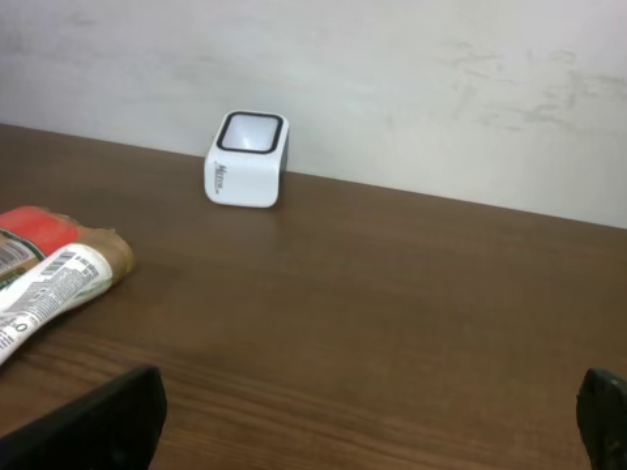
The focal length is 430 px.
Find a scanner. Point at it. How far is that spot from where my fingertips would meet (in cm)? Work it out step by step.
Where the fingertips would meet: at (368, 389), depth ≈ 9.5 cm
Scanner: at (246, 161), depth ≈ 51.0 cm
Forward = object depth - fingertip depth = 51.0 - 9.5 = 41.5 cm
Right of the fingertips ≈ -14.9 cm
Down from the fingertips ≈ -12.2 cm
Total distance = √(forward² + right² + down²) = √(41.5² + (-14.9)² + (-12.2)²) = 45.8 cm
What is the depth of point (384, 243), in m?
0.497
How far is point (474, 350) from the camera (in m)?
0.357
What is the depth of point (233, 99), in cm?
61.5
